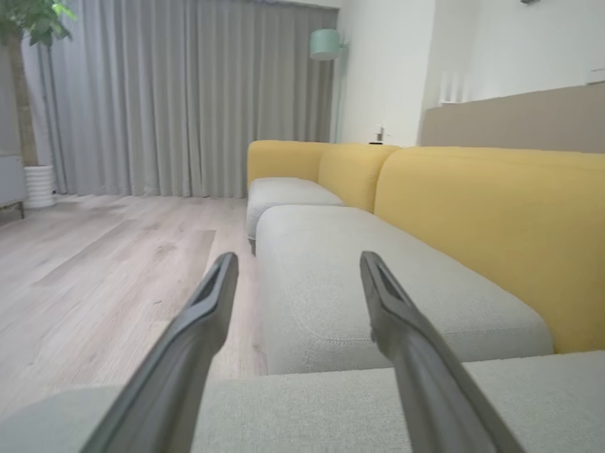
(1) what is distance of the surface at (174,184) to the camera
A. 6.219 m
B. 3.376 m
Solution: B.
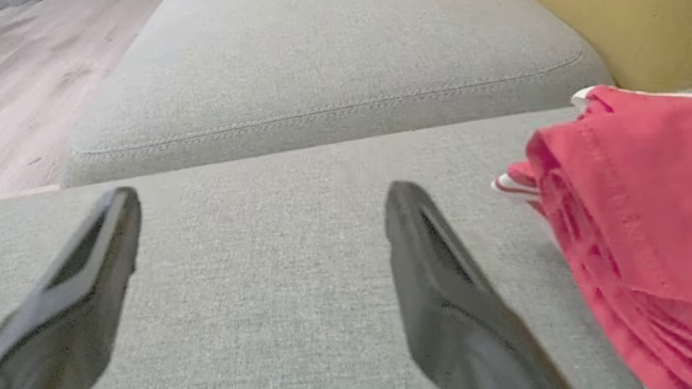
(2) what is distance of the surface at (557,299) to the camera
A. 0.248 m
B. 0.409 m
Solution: A.
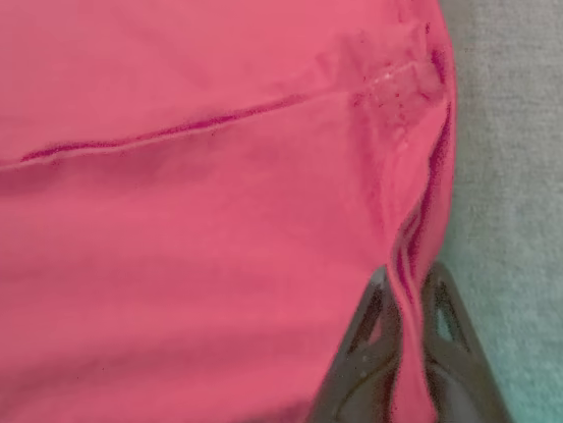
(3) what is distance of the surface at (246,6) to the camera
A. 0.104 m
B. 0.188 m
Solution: B.
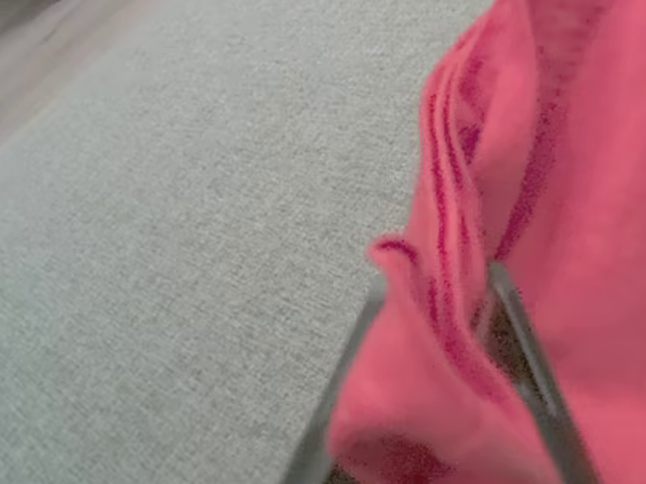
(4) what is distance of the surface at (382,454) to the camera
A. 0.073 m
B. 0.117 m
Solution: A.
